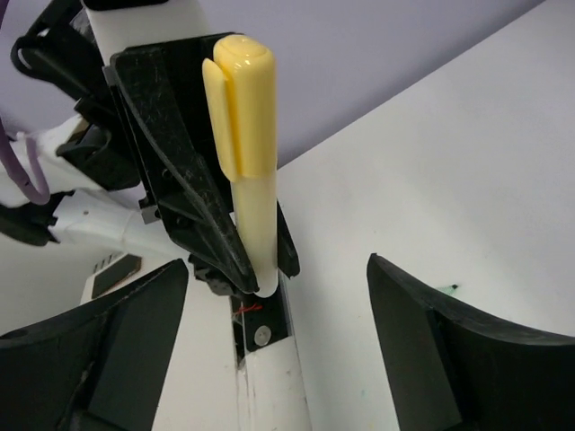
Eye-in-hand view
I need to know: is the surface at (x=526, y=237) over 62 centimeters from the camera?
no
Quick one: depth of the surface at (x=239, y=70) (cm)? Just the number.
9.8
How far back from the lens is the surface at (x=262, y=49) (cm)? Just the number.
10.1
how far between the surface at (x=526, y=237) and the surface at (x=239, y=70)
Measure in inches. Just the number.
16.5
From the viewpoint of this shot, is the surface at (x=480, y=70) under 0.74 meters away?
yes
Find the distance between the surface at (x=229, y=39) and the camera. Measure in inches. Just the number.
4.1
